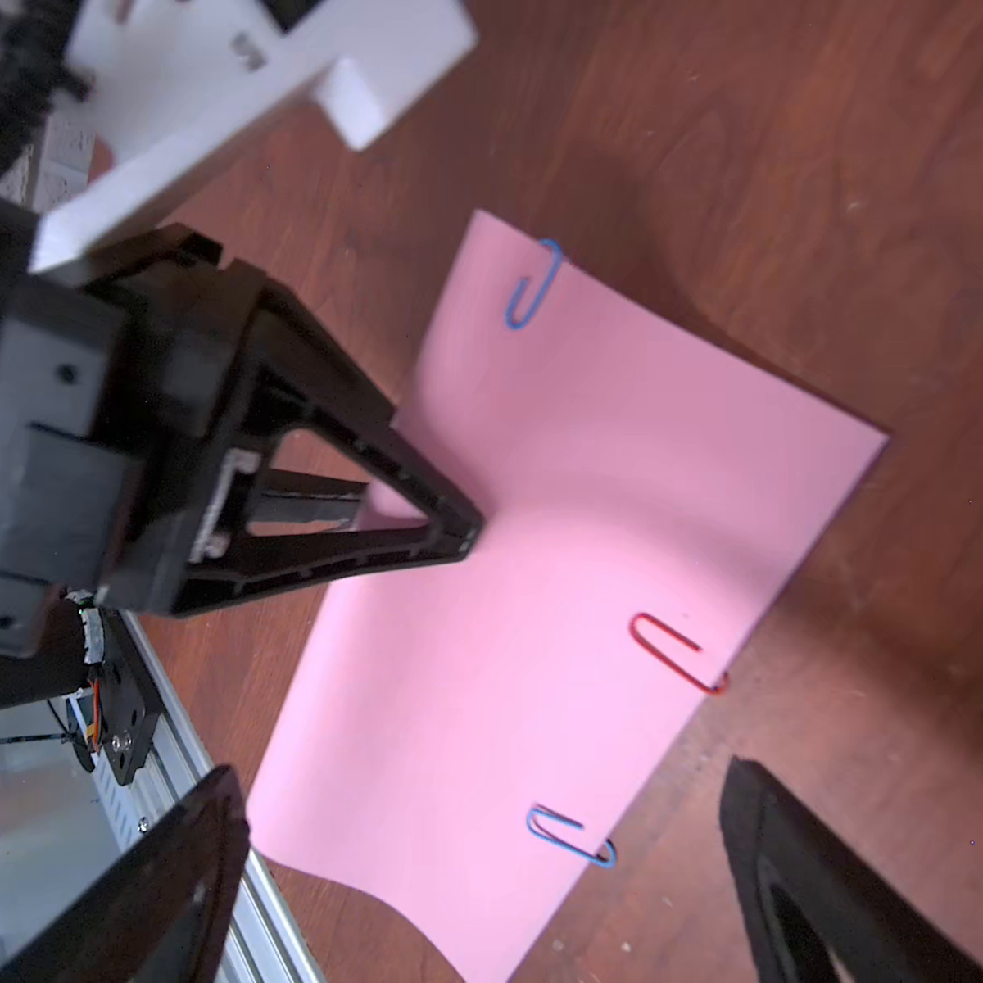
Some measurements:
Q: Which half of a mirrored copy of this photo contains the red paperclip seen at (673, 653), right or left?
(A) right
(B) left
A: (B) left
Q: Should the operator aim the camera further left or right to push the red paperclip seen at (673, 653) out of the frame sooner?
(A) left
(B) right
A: (A) left
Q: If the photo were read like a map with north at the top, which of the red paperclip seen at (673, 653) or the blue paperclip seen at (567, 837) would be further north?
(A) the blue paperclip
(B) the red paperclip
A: (B) the red paperclip
